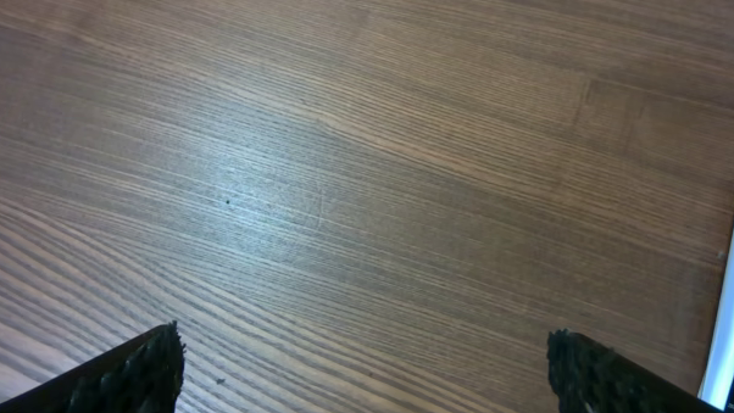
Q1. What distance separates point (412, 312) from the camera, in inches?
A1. 9.3 inches

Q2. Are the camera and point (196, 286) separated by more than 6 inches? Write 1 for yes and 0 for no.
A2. 1

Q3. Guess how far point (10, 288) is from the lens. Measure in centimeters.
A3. 25.5 centimeters

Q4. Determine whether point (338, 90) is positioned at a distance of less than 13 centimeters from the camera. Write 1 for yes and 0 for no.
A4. 0

